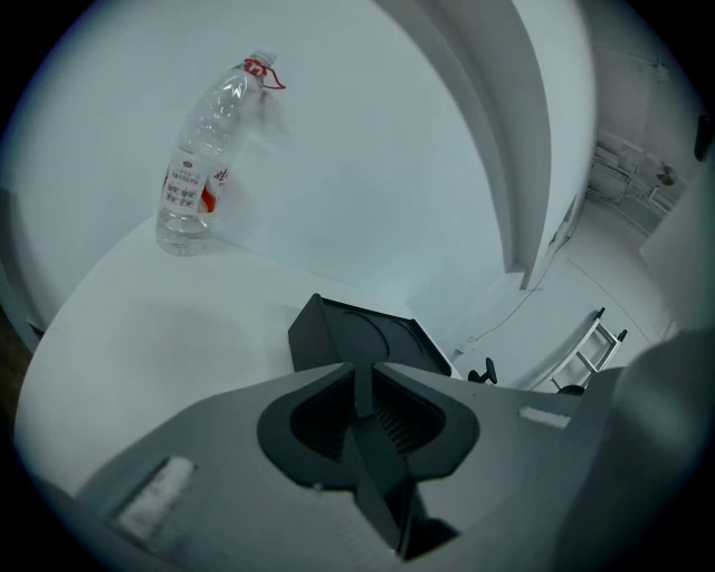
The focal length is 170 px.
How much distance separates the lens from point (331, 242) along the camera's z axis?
35.7 cm

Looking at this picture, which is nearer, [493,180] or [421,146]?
[421,146]

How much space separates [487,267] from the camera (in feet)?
2.80

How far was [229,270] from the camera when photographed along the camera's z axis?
22.1cm

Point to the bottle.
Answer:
(207, 155)

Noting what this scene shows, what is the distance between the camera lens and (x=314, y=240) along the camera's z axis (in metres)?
0.34

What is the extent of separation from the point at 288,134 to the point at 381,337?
334 millimetres

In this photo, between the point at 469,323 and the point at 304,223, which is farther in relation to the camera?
the point at 469,323

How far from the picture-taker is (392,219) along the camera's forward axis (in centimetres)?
38.5

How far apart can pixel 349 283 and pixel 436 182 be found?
13.60 inches

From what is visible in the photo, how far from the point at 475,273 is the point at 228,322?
40.49 inches

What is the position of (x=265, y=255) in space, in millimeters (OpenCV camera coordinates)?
(-184, -55, 306)

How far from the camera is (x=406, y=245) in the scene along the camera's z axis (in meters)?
0.46

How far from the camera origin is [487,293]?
120.3cm

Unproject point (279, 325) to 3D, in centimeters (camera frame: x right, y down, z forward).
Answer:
(-11.0, 6.0, 22.0)

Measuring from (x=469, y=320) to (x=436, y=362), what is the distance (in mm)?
1462

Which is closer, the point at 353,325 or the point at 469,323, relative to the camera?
the point at 353,325

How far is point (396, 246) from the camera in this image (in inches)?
17.54

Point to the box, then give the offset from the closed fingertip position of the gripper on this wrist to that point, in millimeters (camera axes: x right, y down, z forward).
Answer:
[363,335], offset (-2, 11, 91)
